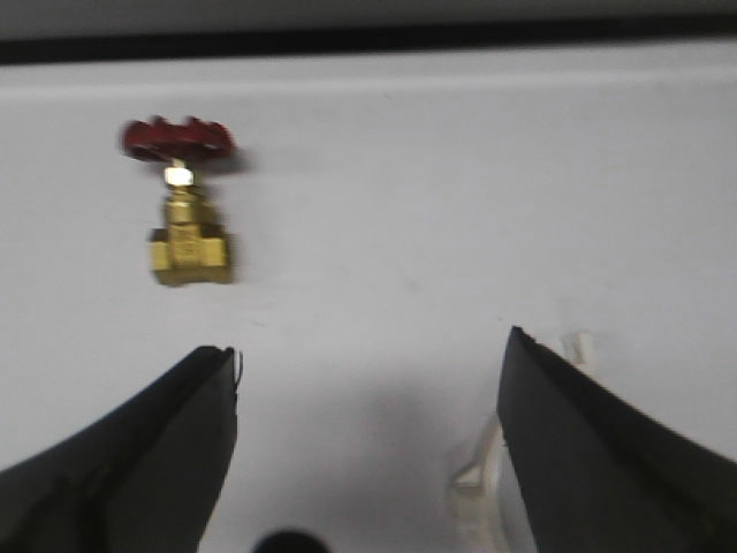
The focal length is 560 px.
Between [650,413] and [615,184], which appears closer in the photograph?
[650,413]

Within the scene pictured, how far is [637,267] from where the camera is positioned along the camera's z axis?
0.984ft

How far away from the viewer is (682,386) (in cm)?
28.3

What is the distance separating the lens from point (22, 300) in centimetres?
27.0

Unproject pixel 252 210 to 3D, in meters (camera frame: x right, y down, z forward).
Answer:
(-0.060, -0.021, 0.291)

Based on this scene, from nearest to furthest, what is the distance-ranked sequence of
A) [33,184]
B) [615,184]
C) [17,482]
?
[17,482] < [33,184] < [615,184]

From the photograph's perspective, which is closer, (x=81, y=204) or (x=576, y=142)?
(x=81, y=204)

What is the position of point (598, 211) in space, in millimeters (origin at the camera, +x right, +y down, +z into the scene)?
(124, -21, 308)

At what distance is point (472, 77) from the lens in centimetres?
32.5

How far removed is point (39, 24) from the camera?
0.289 m

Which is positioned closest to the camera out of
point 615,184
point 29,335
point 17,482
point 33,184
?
point 17,482

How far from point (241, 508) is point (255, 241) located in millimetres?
124

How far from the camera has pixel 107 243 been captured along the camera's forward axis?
0.281m

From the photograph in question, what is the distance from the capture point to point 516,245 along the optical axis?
298mm

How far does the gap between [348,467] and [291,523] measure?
3.4 centimetres

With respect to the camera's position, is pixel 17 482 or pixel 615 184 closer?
pixel 17 482

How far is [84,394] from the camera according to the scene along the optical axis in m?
0.261

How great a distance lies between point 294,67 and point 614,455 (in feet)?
0.923

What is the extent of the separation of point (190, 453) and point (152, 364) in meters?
0.189

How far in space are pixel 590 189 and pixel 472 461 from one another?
0.517 feet

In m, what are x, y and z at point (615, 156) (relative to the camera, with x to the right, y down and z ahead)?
(0.138, -0.053, 0.318)

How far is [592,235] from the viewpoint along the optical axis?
0.303 metres

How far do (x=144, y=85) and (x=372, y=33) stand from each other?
0.128 m
